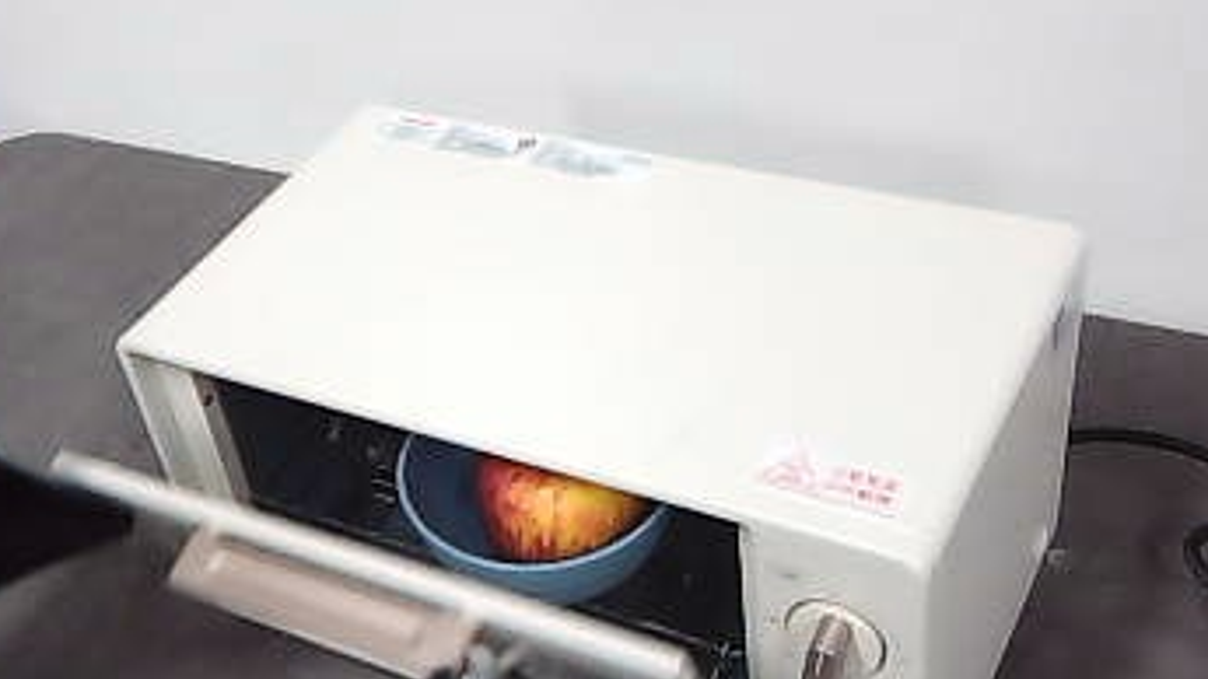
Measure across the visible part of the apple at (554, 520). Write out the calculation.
Physical span ≈ 5.6 cm
Endpoints: (482, 502), (615, 536)
Apparent span = √((615 − 482)² + (536 − 502)²) = 137 px
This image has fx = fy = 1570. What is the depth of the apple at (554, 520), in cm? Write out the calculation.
Distance = focal length × physical span ÷ apparent span = 1570 × 5.6 ÷ 137 = 64.2 cm
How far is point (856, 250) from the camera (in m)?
0.657
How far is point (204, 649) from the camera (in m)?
0.816
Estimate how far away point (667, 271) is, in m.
0.663
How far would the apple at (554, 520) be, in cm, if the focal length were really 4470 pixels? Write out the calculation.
Distance = focal length × physical span ÷ apparent span = 4470 × 5.6 ÷ 137 = 182.7 cm
